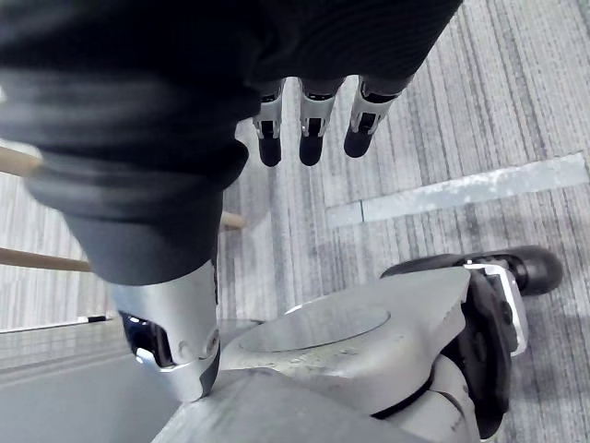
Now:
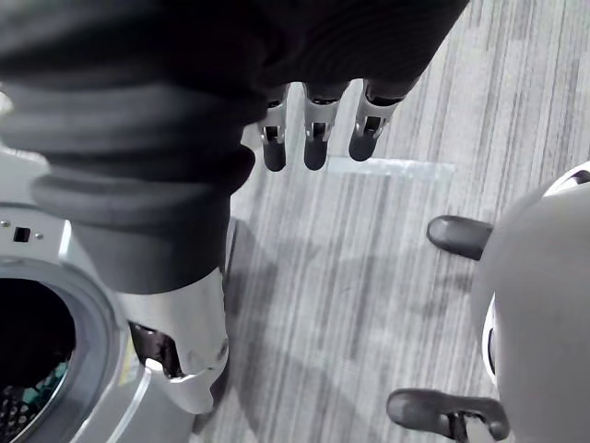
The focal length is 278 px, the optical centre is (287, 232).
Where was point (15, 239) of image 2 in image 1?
out of view
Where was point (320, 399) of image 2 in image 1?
out of view
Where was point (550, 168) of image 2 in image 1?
out of view
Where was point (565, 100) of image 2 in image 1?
out of view
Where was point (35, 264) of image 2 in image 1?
out of view
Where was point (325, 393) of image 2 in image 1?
out of view
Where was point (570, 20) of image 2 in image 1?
out of view
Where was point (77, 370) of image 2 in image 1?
out of view
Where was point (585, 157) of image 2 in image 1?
out of view
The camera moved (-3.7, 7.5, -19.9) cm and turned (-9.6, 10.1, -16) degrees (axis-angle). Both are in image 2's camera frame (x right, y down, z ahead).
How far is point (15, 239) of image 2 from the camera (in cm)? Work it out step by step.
Same point in image 1: out of view, so can't triangulate
Estimated depth ≈ 30.3 cm
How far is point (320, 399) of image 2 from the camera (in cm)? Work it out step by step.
Same point in image 1: out of view, so can't triangulate
Estimated depth ≈ 57.8 cm
